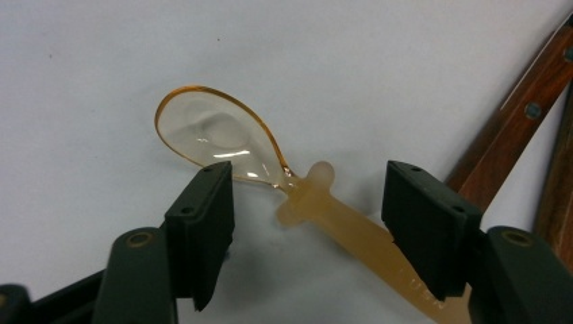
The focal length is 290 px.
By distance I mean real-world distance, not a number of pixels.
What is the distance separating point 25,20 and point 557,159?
0.20m

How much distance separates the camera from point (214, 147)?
0.10 meters

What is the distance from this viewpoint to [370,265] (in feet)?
0.33

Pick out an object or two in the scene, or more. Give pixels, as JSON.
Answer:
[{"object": "clear amber spoon", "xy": [269, 176]}]

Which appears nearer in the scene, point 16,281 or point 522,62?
point 16,281

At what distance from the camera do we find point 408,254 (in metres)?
0.08

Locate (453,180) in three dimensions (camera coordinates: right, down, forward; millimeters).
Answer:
(64, 7, 111)

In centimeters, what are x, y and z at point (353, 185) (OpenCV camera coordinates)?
(2.5, 0.9, 11.0)

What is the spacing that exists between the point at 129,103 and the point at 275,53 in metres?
0.06

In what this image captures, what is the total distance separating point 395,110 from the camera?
0.11m

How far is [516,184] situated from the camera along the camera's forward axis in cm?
11.7

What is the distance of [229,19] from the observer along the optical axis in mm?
107

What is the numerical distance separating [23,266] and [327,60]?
12.8 centimetres

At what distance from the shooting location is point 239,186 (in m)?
0.11

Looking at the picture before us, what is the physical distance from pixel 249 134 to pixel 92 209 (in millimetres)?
60

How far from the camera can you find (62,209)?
0.10m
